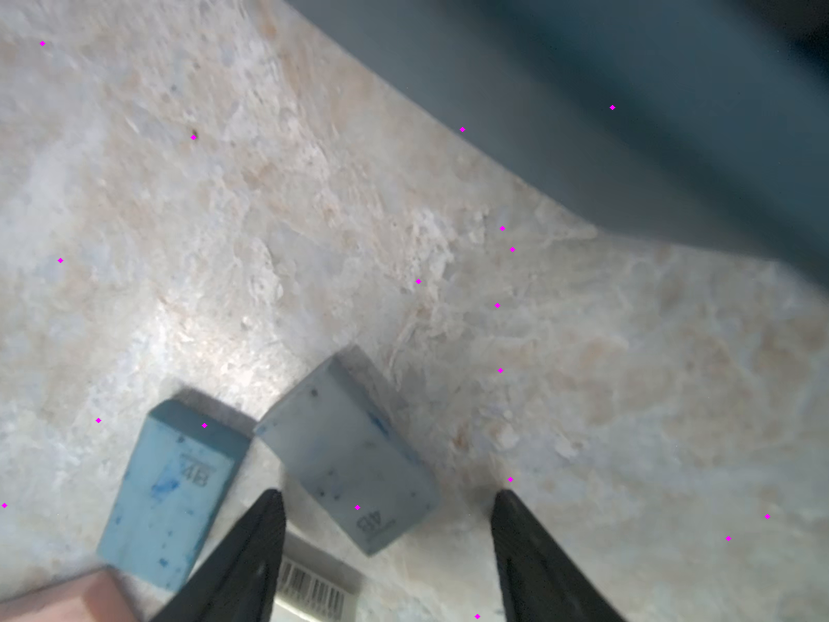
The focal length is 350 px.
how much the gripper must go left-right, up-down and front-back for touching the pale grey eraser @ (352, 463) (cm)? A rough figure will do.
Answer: Left by 1 cm, up by 2 cm, back by 0 cm.
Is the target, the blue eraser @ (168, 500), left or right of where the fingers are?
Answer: Left.
